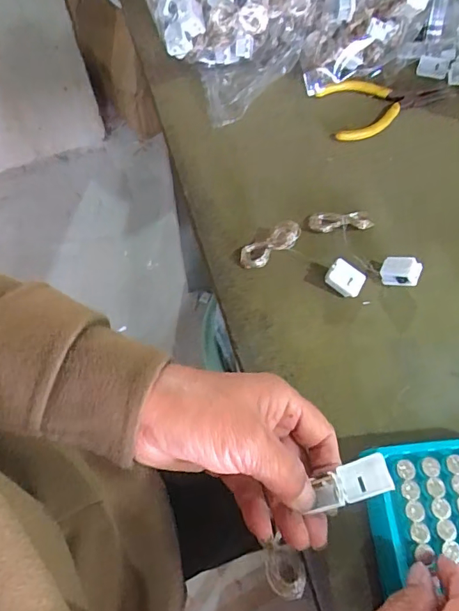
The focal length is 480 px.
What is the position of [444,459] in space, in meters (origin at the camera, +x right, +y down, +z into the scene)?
(0.131, 0.094, 0.290)

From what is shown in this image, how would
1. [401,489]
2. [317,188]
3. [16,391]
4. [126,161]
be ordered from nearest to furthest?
[16,391] < [401,489] < [317,188] < [126,161]

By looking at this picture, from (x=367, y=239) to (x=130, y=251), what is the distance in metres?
0.866

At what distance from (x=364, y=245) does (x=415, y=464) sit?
17.2cm

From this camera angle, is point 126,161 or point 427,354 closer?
point 427,354

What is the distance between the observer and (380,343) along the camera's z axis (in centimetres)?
35.6

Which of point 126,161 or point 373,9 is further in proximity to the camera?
point 126,161

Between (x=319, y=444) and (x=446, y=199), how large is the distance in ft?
0.822

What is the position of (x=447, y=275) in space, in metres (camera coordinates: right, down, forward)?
(0.173, -0.024, 0.378)

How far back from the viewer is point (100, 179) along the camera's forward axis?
118.8cm

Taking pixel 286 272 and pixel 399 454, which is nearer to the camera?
pixel 399 454

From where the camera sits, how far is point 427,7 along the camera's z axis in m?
0.407

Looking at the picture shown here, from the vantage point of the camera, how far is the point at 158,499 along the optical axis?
1.405 feet

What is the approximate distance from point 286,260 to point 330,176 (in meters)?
0.093

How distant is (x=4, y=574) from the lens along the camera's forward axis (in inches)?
7.15

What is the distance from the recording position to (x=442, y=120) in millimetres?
435

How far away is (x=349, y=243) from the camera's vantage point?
380 mm

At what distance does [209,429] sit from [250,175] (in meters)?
0.248

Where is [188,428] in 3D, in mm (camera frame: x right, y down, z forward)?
(-20, 62, 240)

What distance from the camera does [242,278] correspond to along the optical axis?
37.1 cm

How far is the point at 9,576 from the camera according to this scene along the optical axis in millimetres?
183

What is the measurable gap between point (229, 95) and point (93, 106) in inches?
31.54

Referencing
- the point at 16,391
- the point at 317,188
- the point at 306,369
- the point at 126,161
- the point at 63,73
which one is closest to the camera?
the point at 16,391
